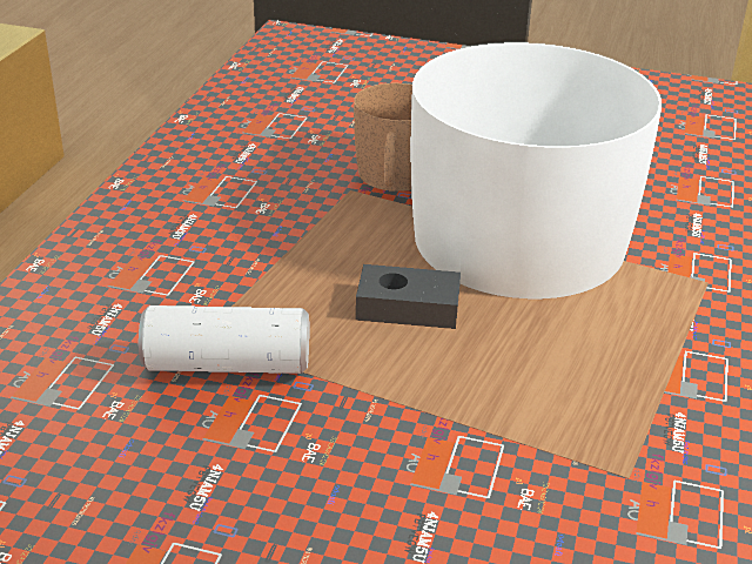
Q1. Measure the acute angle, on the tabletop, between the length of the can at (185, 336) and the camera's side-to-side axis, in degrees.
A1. 0

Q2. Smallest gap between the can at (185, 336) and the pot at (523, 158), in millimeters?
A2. 164

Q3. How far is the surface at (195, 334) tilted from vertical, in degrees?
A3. 45

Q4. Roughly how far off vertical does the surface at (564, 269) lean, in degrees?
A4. 5

